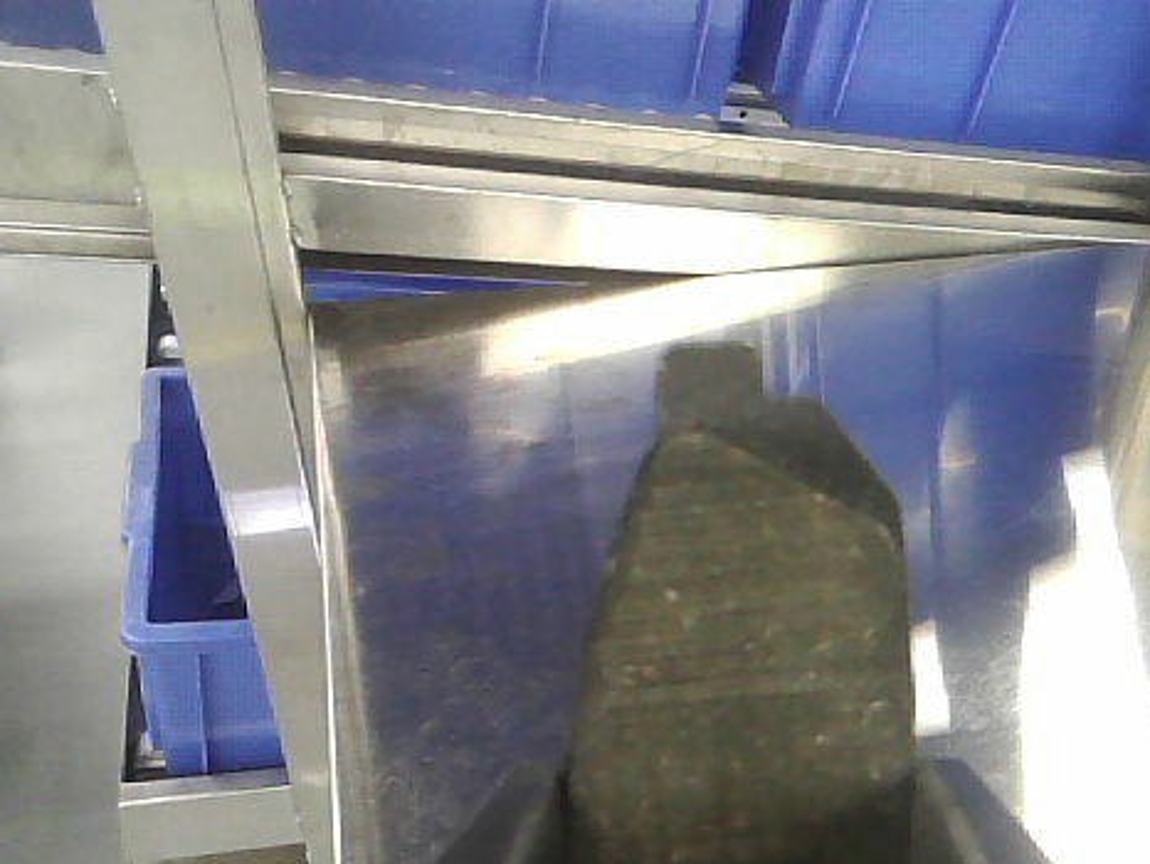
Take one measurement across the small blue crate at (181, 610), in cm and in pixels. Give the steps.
Real size ≈ 29.6 cm
Endpoints: (138, 442), (224, 772)
Size in the image = √((224 − 138)² + (772 − 442)²) = 341 px
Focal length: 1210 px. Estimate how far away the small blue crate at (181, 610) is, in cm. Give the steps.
Depth = focal length × real size / size in the image = 1210 × 29.6 / 341 = 105.0 cm
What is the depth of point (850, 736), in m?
0.114
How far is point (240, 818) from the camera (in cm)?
102.9
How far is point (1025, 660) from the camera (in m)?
0.479
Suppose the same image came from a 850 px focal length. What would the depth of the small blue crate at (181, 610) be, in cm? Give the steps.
Depth = focal length × real size / size in the image = 850 × 29.6 / 341 = 73.8 cm
